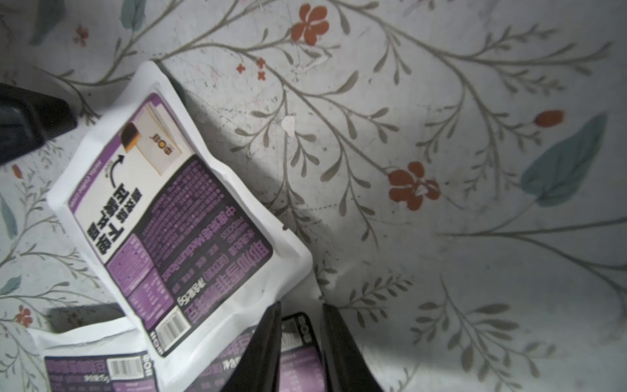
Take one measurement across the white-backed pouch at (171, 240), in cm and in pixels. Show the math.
True span ≈ 12.1 cm
Edges: (86, 136), (244, 329)
Apparent span = √((244 - 86)² + (329 - 136)²) = 249 px
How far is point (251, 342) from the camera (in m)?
0.07
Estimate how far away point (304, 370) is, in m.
0.10
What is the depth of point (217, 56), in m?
0.10
